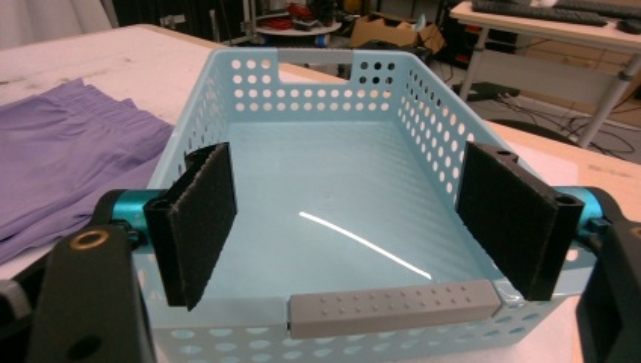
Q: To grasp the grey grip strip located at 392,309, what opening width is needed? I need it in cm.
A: 1.6 cm
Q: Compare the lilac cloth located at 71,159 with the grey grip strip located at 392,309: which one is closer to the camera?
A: the grey grip strip
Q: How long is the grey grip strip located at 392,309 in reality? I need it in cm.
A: 8.8 cm
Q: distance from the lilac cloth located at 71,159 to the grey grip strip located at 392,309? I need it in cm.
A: 29.4 cm
